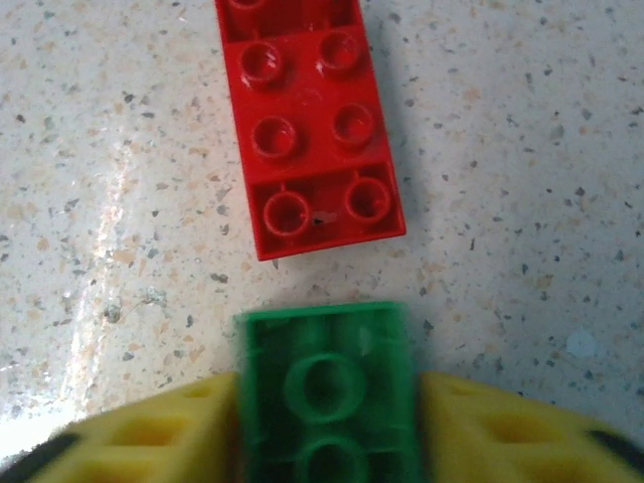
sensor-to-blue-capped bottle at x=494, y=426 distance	not in view
dist point x=359, y=157 to point x=46, y=113	8.1 centimetres
green brick pixel	x=327, y=387
estimated depth of the long red brick at x=307, y=151	8.3 centimetres
depth reading for point x=323, y=390	9.6 centimetres
